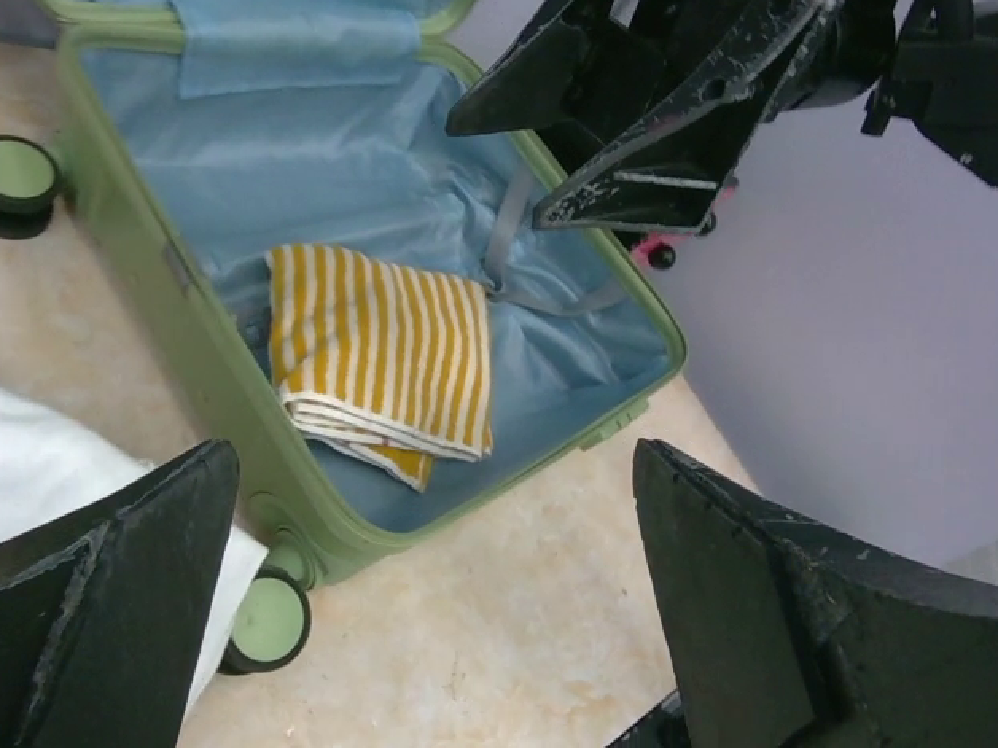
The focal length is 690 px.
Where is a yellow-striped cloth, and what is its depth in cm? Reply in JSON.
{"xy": [378, 350], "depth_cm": 49.5}
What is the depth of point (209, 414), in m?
0.446
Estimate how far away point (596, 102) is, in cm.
32.9
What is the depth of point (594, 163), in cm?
26.2
